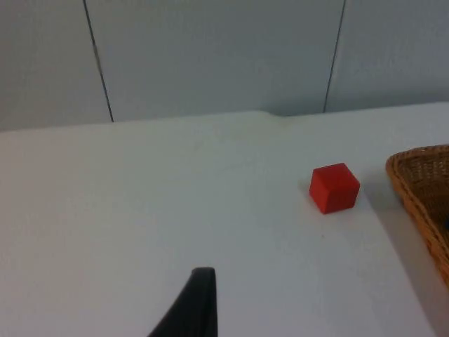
**Question:** What distance separates the red cube from the camera, in centimetres?
**Answer:** It's roughly 58.8 cm from the lens.

**Question:** Width of the red cube please. Measure in centimetres.
**Answer:** Roughly 7.5 cm.

